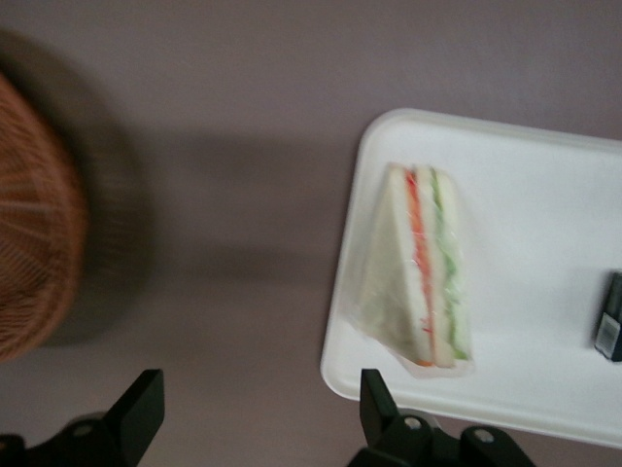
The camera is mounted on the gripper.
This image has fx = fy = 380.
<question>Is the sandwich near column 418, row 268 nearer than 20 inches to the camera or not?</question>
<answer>Yes</answer>
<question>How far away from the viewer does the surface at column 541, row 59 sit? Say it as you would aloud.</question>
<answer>Eleven inches</answer>
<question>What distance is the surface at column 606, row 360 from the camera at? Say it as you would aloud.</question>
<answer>Thirteen inches</answer>
